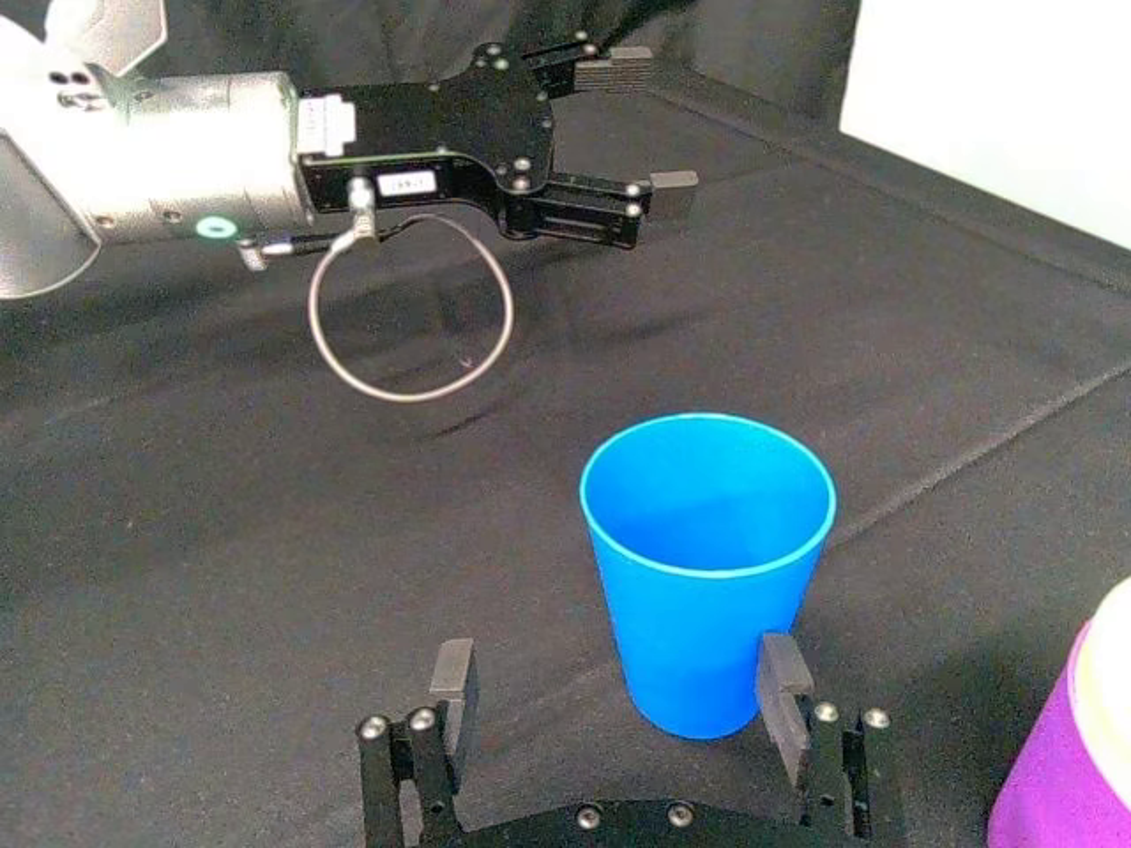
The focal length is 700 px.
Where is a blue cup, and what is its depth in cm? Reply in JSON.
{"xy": [709, 511], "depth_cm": 21.4}
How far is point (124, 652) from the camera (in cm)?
25.3
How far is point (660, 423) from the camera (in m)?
0.20
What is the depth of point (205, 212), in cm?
25.5
